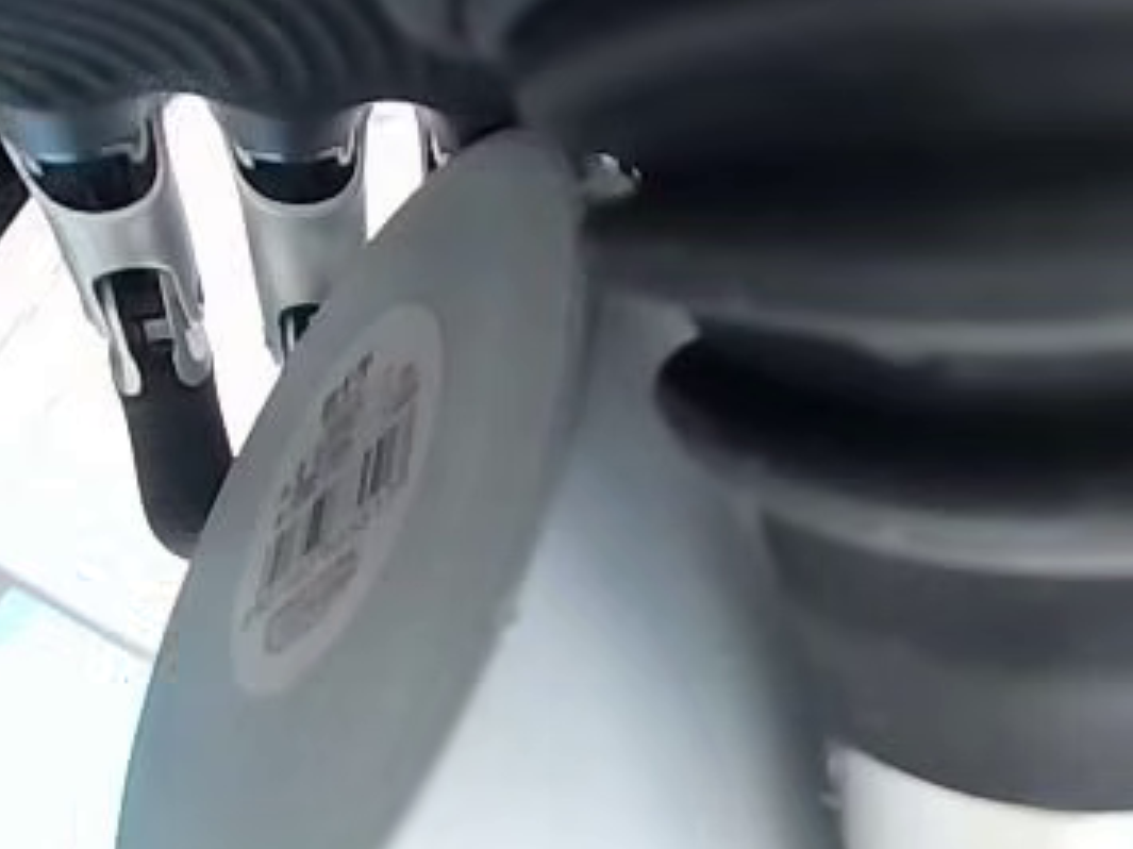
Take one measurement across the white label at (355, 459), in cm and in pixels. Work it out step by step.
True size ≈ 4.3 cm
Edge pixels: (254, 689), (424, 307)
Size in pixels = √((424 - 254)² + (689 - 307)²) = 418 px
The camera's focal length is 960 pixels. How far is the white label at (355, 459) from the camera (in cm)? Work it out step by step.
Depth = focal length · true size / size in pixels = 960 · 4.3 / 418 = 9.9 cm
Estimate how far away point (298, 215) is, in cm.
15.3
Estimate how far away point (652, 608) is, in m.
0.072
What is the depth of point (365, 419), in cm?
10.2
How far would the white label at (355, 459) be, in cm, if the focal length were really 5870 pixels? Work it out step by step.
Depth = focal length · true size / size in pixels = 5870 · 4.3 / 418 = 60.4 cm
